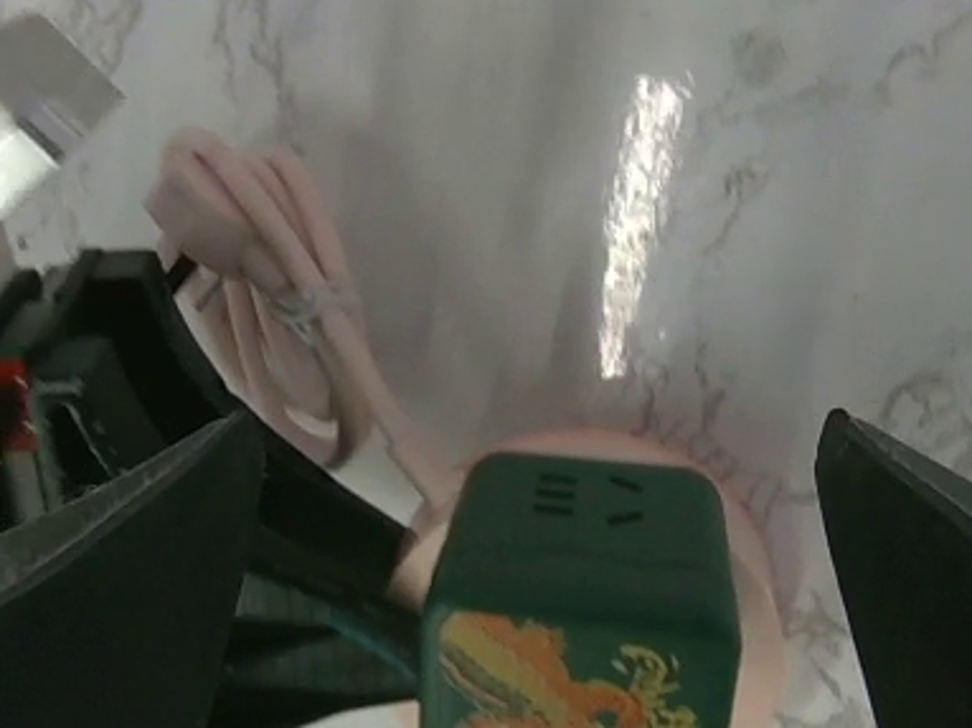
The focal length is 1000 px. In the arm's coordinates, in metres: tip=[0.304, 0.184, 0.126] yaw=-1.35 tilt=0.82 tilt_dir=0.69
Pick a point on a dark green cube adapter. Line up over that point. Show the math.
Dark green cube adapter: at (579, 676)
Spot straight below the gripper: (738, 318)
Error right in the image ≈ 0.000 m
Error up in the image ≈ -0.047 m
Image right, in the arm's axes = (cos(yaw), sin(yaw)) = (cos(-1.35), sin(-1.35)) = (0.219, -0.976)
Image up, in the arm's axes = (-sin(yaw), cos(yaw)) = (0.976, 0.219)
Move = error right * image right + error up * image up = 0.000 * (0.219, -0.976) + (-0.047) * (0.976, 0.219) = (-0.046, -0.010) m
Goal = tip + move = (0.304, 0.184) + (-0.046, -0.010) = (0.258, 0.174) m
Length of the move = sqrt((-0.046)^2 + (-0.010)^2) = 0.047 m
Lined up already (within 0.02 m)? 0.047 >= 0.02, so no
